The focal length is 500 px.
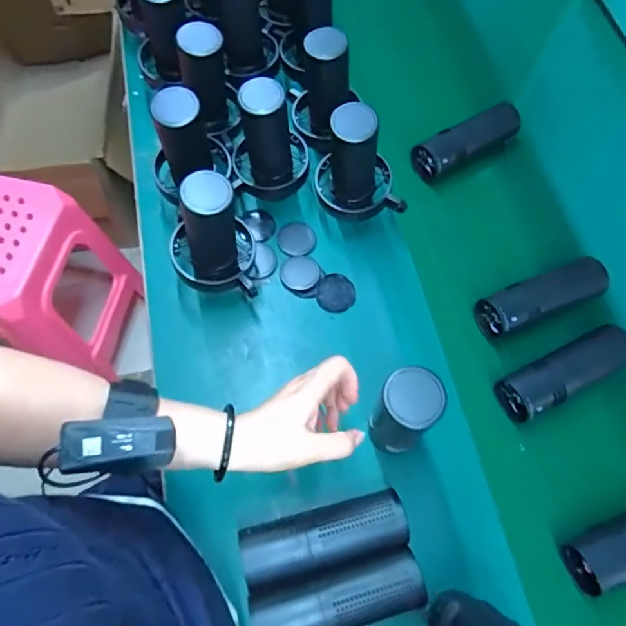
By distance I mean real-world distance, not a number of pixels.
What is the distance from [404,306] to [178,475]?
0.362m

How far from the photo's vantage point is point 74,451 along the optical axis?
1.035 feet

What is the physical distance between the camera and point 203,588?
38.7cm

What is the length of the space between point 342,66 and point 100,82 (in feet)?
3.718

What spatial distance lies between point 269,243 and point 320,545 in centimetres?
37.7

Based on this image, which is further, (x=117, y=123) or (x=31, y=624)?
(x=117, y=123)

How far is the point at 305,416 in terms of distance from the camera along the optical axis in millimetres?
401

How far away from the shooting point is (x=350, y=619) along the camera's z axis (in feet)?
1.510

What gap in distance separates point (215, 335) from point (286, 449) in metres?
0.265

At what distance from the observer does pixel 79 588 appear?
18.5 centimetres

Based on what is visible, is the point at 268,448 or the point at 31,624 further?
the point at 268,448

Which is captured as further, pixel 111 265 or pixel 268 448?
pixel 111 265

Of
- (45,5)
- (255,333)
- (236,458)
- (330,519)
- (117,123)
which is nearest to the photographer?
(236,458)

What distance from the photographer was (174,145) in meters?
0.652

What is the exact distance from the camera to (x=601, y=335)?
0.583m

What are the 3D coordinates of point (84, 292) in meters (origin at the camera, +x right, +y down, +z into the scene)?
(-0.647, -0.058, 1.410)

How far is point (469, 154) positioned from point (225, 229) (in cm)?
38.6

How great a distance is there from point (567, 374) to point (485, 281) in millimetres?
168

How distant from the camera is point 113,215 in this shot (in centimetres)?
132.7

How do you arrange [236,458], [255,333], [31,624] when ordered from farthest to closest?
[255,333], [236,458], [31,624]

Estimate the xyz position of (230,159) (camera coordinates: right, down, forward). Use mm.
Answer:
(-109, -202, 655)

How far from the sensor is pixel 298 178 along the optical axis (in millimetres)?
637

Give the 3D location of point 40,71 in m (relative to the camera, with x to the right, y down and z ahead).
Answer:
(-0.875, -0.778, 1.601)
